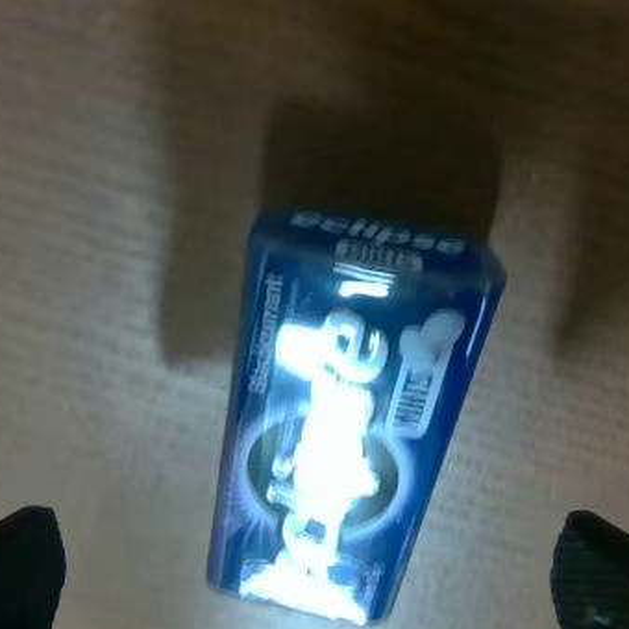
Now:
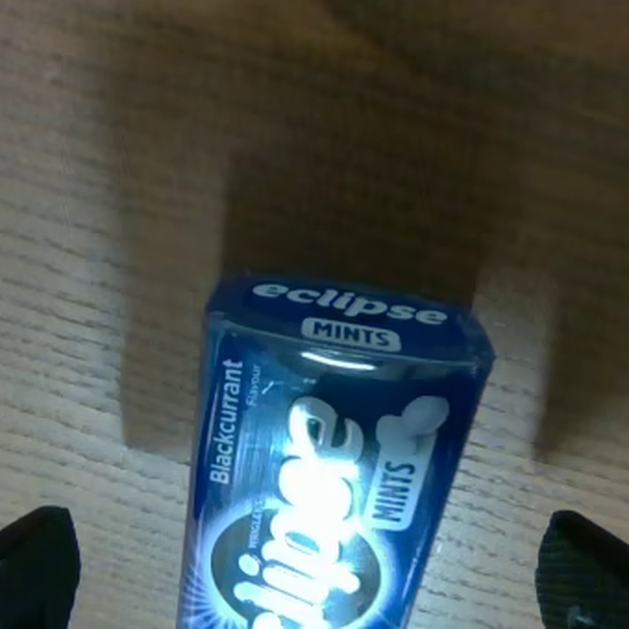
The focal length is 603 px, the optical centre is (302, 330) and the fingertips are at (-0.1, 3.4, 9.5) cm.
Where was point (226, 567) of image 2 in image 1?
[260, 470]
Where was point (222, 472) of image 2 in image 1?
[260, 382]
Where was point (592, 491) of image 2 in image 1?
[602, 402]
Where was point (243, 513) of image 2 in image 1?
[277, 420]
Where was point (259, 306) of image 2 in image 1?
[296, 232]
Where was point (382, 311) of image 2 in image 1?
[405, 241]
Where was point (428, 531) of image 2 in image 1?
[443, 439]
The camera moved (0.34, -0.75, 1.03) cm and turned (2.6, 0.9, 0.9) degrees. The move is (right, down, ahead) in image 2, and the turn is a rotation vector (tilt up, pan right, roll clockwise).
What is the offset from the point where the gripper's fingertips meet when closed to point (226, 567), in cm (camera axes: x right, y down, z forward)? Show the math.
In image 1: (260, 470)
Lens distortion: small
Corrected for the turn = (260, 470) rotated by (-2.6, -0.9, -0.9) degrees = (252, 500)
Disparity in y = 500 − 567 = -67 px
Pixels from centre = 500 − 330 = 170 px
Depth = (focal length × move down − pixels from centre × move ahead) ÷ disparity = (603 × (-0.75) − 170 × 1.03) ÷ (-67) = (-452.25 − 175.1) ÷ (-67) = -627.35 ÷ (-67) = 9.4 cm
Right of the camera = (x − centre x) × depth ÷ focal length = (226 − 302) × 9.4 ÷ 603 = -1.2 cm
Down from the camera = (y − centre y) × depth ÷ focal length = (567 − 330) × 9.4 ÷ 603 = 3.7 cm
From the fingertips = (right, down, depth) − fingertips = (-1.2, 3.7, 9.4) − (-0.1, 3.4, 9.5) = (-1.1, 0.3, -0.1) cm
Between the fingers? yes
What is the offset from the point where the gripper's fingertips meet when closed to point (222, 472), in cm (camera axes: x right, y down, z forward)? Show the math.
In image 1: (260, 382)
Lens distortion: small
Corrected for the turn = (260, 382) rotated by (-2.6, -0.9, -0.9) degrees = (251, 411)
Disparity in y = 411 − 472 = -61 px
Pixels from centre = 411 − 330 = 81 px
Depth = (focal length × move down − pixels from centre × move ahead) ÷ disparity = (603 × (-0.75) − 81 × 1.03) ÷ (-61) = (-452.25 − 83.43) ÷ (-61) = -535.68 ÷ (-61) = 8.8 cm
Right of the camera = (x − centre x) × depth ÷ focal length = (222 − 302) × 8.8 ÷ 603 = -1.2 cm
Down from the camera = (y − centre y) × depth ÷ focal length = (472 − 330) × 8.8 ÷ 603 = 2.1 cm
From the fingertips = (right, down, depth) − fingertips = (-1.2, 2.1, 8.8) − (-0.1, 3.4, 9.5) = (-1.1, -1.3, -0.7) cm
Between the fingers? maybe
